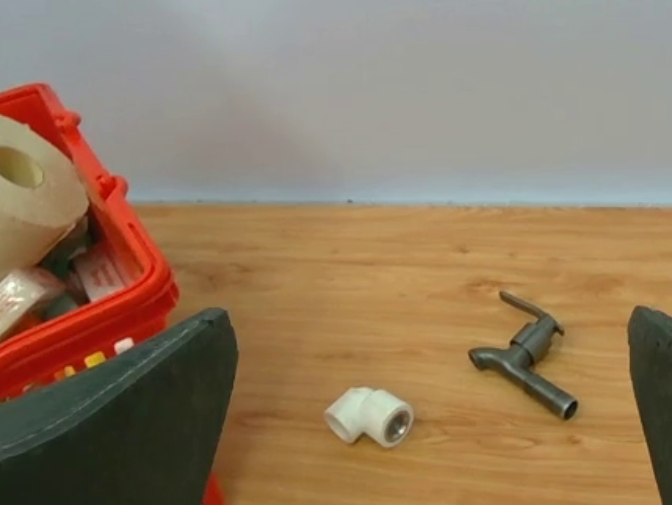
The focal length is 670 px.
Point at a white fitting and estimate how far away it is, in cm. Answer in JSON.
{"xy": [368, 410], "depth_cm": 53.6}
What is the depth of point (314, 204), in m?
0.875
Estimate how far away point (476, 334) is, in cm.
64.0
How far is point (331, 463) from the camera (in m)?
0.539
